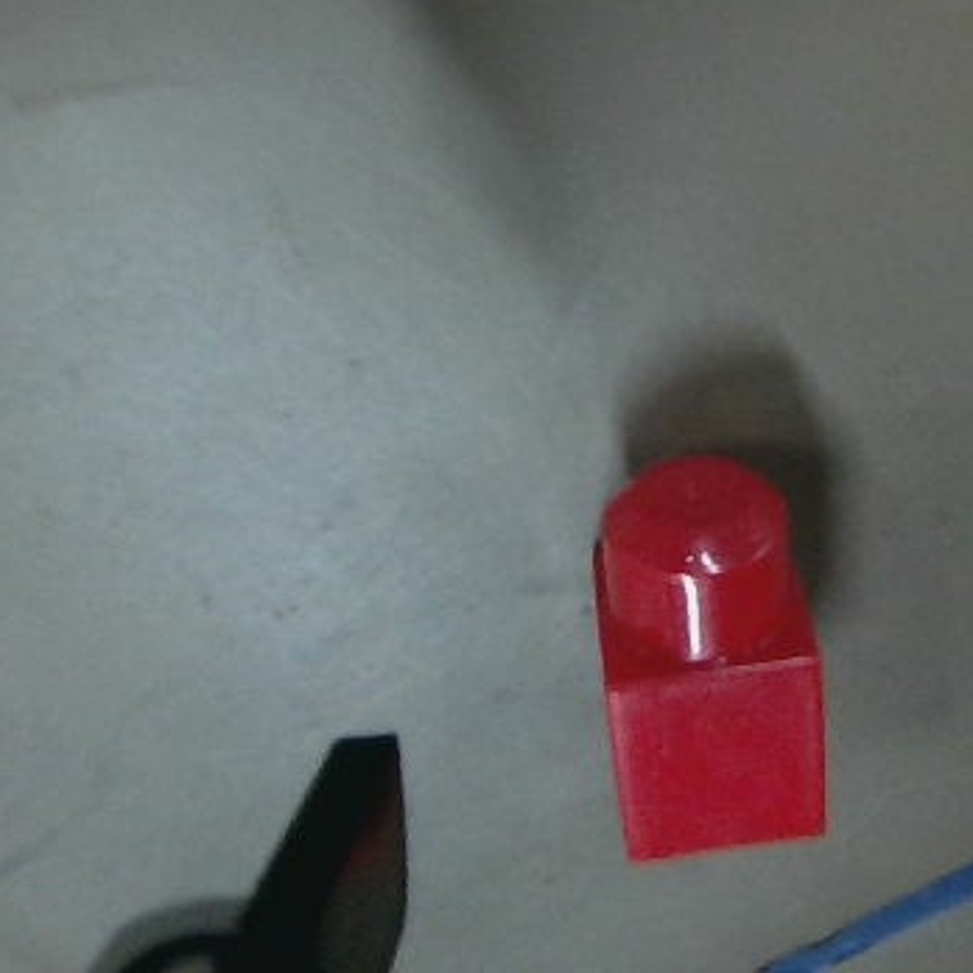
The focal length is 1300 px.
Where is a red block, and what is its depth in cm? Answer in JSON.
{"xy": [711, 703], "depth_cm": 18.5}
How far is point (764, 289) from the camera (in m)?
0.188
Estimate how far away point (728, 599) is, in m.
0.180
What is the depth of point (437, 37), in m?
0.165
